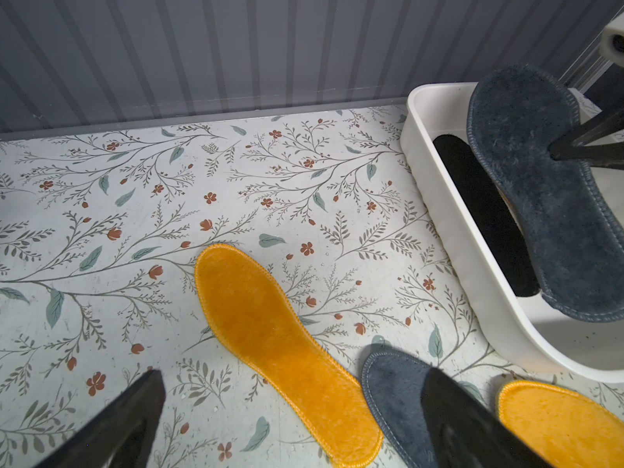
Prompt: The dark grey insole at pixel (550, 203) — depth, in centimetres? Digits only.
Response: 26.2

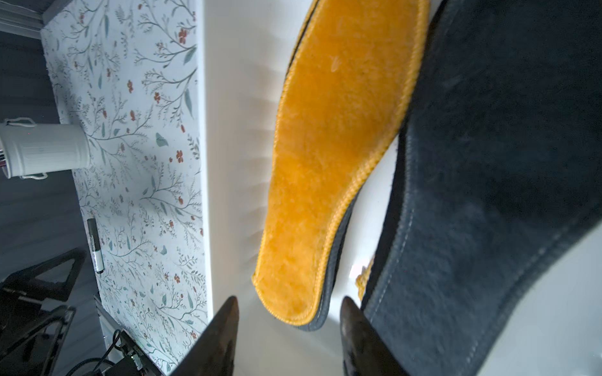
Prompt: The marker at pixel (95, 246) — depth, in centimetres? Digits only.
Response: 52.1

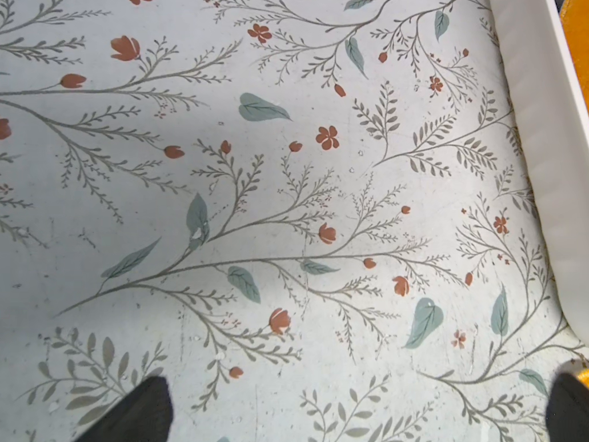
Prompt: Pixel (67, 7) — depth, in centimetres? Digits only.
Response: 23.2

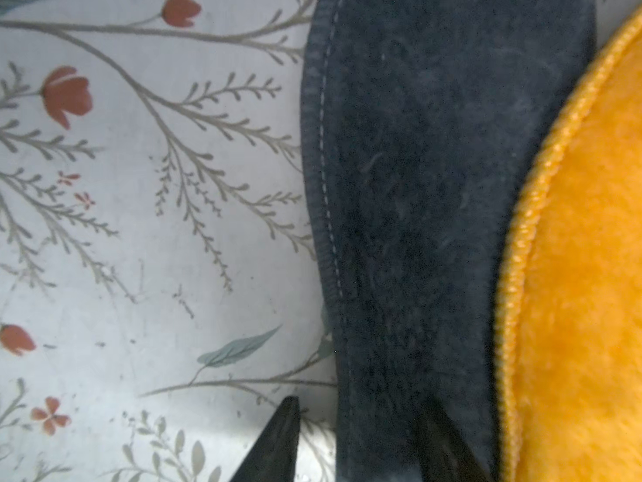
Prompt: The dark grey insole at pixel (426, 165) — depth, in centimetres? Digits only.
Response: 8.4

